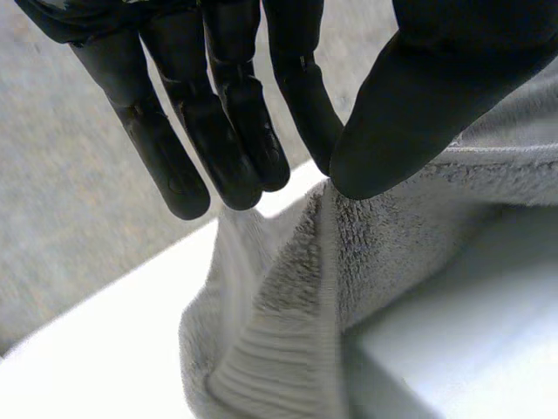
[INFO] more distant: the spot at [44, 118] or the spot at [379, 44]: The spot at [379, 44].
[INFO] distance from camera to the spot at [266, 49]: 64.8 centimetres.
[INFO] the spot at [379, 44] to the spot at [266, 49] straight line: 26.2 centimetres.
